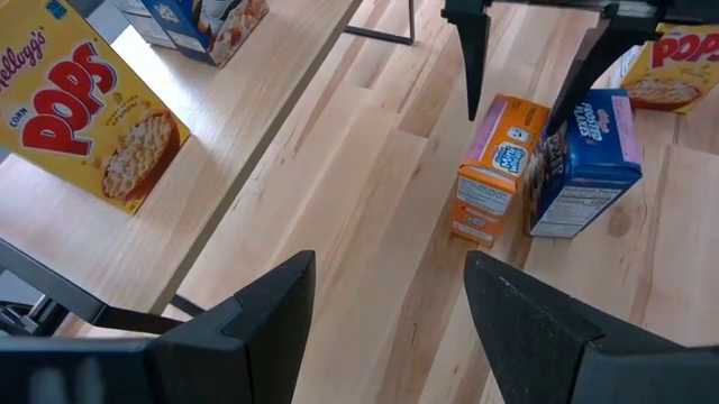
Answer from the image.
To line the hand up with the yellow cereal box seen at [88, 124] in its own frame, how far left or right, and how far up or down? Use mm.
The gripper should go 160 mm to the left and 30 mm up.

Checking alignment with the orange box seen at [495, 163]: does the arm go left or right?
Pretty sure it's right.

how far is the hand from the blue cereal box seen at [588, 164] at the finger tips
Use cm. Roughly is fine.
The gap is 19 cm.

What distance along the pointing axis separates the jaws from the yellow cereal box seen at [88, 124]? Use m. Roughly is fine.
About 0.10 m.

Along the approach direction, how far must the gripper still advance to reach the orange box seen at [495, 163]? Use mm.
137 mm forward.

